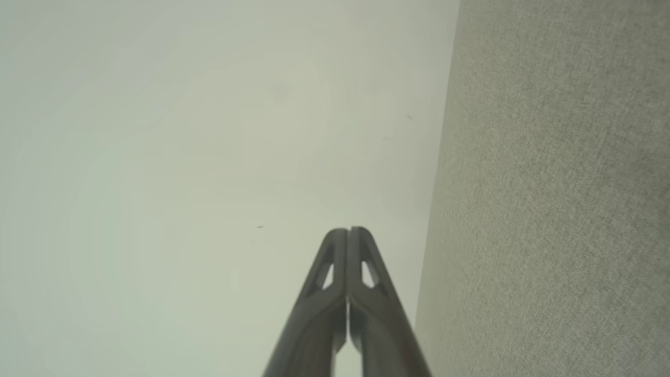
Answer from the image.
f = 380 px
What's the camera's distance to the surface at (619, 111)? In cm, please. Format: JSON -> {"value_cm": 17}
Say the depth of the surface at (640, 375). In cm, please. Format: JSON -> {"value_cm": 14}
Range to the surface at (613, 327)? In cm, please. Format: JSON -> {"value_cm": 16}
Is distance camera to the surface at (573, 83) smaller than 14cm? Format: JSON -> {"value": false}
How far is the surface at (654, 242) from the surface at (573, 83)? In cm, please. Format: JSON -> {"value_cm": 10}
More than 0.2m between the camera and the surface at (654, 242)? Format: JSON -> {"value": false}
